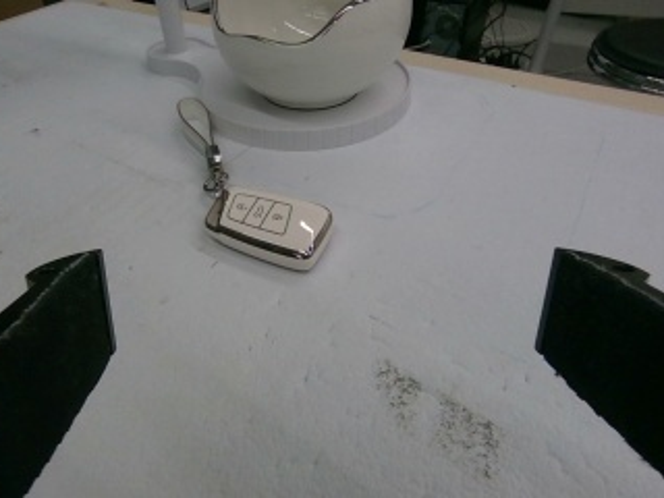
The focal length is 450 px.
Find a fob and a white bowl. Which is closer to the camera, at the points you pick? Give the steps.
Fob: at (264, 223), depth ≈ 22.9 cm
White bowl: at (308, 48), depth ≈ 26.2 cm
Depths: 22.9 < 26.2
Closer to the camera: fob
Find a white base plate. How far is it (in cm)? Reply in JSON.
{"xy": [262, 125], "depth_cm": 30.7}
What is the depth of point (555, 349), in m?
0.09
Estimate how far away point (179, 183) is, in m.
0.28
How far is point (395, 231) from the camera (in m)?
0.24
